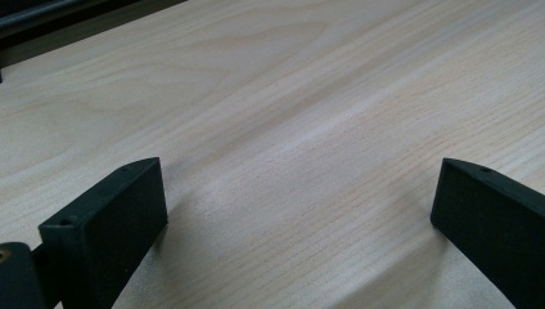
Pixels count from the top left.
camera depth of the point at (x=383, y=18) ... 8.0 inches
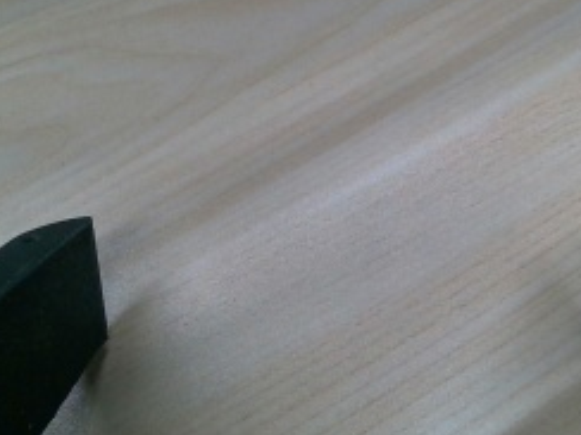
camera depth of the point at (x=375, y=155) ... 6.3 inches
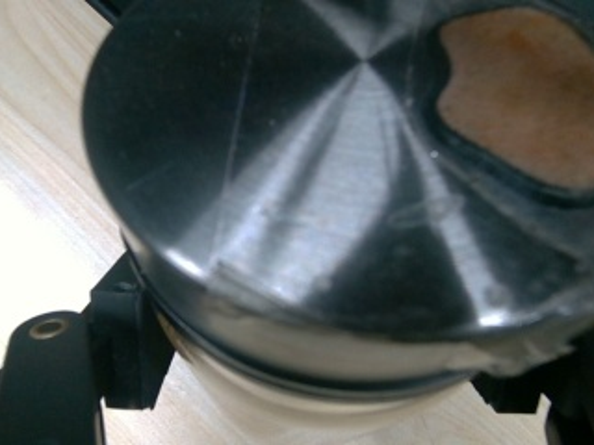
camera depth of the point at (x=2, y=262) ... 8.2 inches
